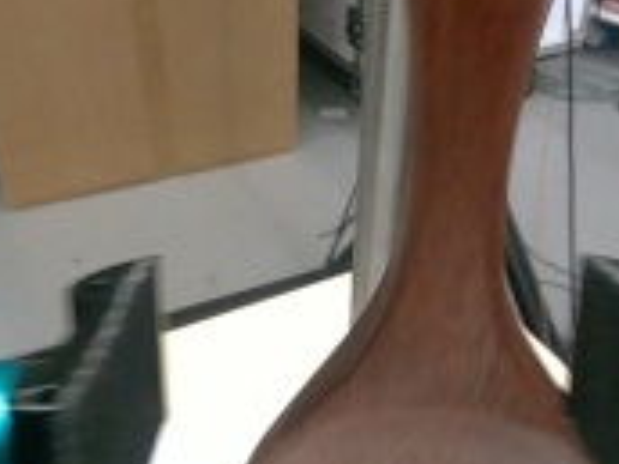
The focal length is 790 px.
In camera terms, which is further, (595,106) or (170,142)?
(595,106)

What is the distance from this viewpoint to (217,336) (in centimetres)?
54.3

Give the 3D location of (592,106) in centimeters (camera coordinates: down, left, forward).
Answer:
(-36.1, -81.6, 231.6)

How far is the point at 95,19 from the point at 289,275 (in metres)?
0.675

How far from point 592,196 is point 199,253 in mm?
962

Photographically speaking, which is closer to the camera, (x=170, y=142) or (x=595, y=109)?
(x=170, y=142)

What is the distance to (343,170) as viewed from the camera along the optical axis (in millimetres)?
1965

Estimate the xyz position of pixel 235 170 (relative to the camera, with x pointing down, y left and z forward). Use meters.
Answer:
(-0.149, 0.184, 1.954)

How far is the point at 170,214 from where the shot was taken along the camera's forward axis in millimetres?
1789

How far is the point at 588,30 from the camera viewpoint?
2.622 metres

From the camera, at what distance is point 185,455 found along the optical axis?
0.448 metres

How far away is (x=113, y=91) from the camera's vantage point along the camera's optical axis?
1759 millimetres

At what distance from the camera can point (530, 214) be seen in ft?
6.089

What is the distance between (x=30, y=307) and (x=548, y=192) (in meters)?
1.229

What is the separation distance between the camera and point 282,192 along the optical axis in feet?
6.154

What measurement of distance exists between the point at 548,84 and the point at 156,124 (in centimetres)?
123.8
